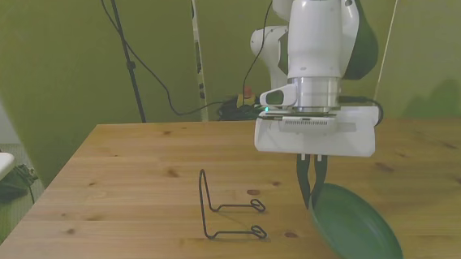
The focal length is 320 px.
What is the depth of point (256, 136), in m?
0.55
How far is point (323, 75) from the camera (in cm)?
47.8
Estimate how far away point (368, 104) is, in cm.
49.6
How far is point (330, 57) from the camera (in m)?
0.48
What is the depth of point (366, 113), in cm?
48.5
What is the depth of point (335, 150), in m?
0.51
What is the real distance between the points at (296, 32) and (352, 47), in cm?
12.7
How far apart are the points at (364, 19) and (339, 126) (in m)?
0.23
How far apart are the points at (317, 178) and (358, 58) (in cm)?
22.1
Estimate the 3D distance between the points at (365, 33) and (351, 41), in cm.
3.0
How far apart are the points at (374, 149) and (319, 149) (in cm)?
8.3
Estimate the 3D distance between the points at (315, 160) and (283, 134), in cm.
6.8
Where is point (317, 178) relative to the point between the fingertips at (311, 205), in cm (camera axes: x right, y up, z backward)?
0.6, 4.9, 2.2
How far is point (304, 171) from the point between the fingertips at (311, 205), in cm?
6.4
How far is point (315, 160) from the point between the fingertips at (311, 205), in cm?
8.4
